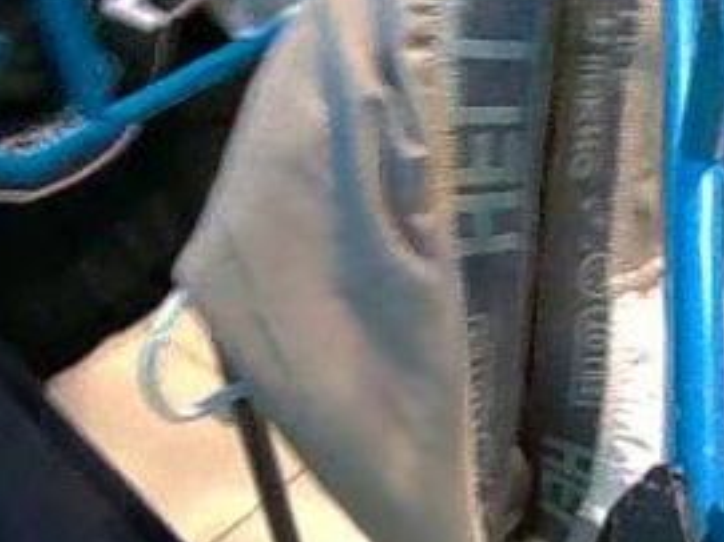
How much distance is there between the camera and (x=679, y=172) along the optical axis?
0.381 feet

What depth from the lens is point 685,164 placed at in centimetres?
11.5

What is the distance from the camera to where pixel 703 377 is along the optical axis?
104 mm

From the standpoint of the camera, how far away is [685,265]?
113 mm
